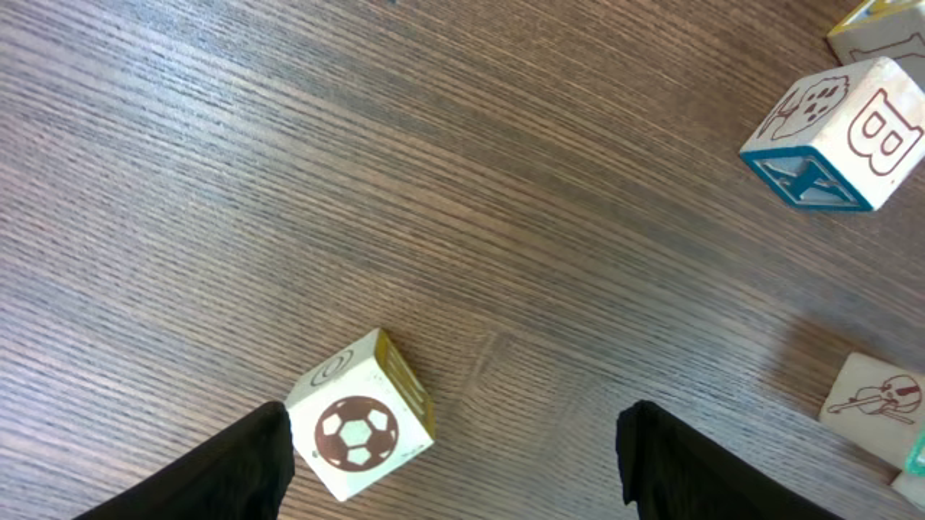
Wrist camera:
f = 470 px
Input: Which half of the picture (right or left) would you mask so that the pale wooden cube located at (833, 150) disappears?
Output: right
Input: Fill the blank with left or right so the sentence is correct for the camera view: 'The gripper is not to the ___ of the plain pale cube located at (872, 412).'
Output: right
